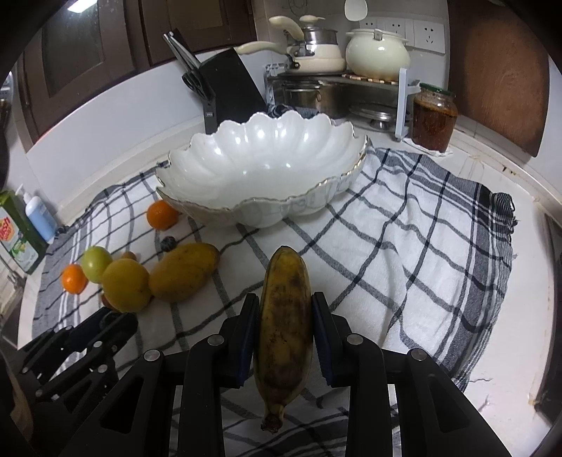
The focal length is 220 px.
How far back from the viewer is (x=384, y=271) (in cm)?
18.9

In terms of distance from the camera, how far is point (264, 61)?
0.464 m

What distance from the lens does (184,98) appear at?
44.8cm

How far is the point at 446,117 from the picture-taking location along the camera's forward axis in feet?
0.943

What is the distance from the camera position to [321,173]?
0.992 feet

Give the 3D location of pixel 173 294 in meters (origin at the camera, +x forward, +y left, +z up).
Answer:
(0.173, 0.099, -0.047)

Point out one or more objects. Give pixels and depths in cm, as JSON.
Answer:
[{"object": "scalloped white bowl", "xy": [242, 211], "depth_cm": 17.7}, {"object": "spotted banana", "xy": [285, 334], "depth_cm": 8.9}]

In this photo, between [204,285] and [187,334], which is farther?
[204,285]

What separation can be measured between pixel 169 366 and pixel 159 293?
0.130m

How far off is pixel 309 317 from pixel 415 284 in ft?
0.440

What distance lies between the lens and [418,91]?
32.0cm

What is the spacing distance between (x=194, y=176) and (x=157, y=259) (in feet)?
0.479

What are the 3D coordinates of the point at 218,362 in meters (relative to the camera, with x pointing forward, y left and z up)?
(0.065, 0.023, -0.042)

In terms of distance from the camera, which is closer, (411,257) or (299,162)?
(411,257)

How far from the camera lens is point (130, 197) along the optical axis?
1.167 feet

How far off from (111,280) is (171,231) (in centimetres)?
12.0

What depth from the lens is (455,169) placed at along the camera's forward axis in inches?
12.40

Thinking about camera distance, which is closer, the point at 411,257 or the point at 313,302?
the point at 313,302
